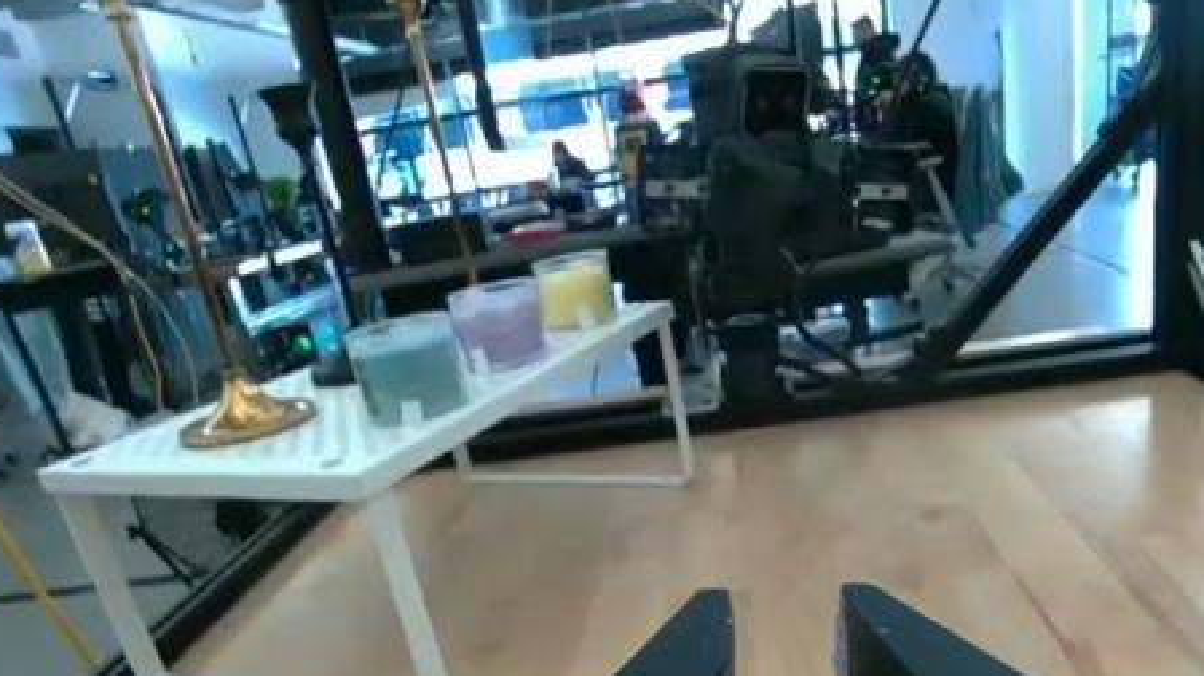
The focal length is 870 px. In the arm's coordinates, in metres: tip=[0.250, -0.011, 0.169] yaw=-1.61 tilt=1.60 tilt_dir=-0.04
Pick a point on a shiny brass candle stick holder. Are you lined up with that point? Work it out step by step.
Shiny brass candle stick holder: pixel (250, 417)
Where the gripper would land if it went straight down: below the picture
Gap right in the picture ~ -0.243 m
Gap up in the picture ~ 0.320 m
Picture right, in the arm's axes = (cos(yaw), sin(yaw)) = (cos(-1.61), sin(-1.61)) = (-0.039, -0.999)
Picture up, in the arm's axes = (-sin(yaw), cos(yaw)) = (0.999, -0.039)
Move = gap right * picture right + gap up * picture up = -0.243 * (-0.039, -0.999) + 0.320 * (0.999, -0.039) = (0.329, 0.230) m
Target = tip + move = (0.250, -0.011) + (0.329, 0.230) = (0.579, 0.219) m
Length of the move = sqrt(0.329**2 + 0.230**2) = 0.401 m
Lined up (within 0.02 m)? 0.401 >= 0.02, so no
